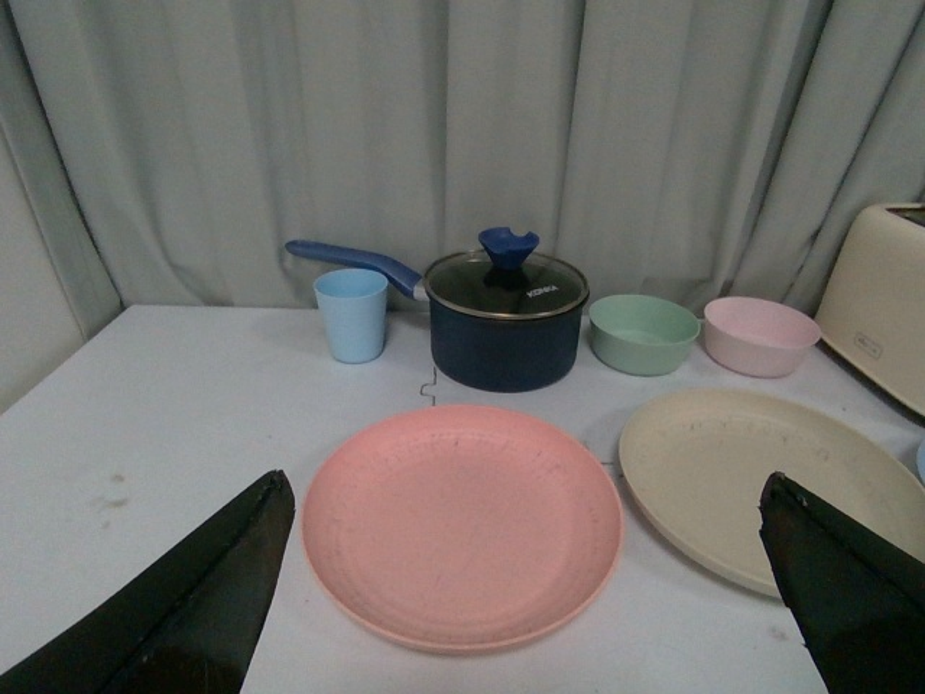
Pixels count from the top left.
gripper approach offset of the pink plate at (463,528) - 22.7cm.
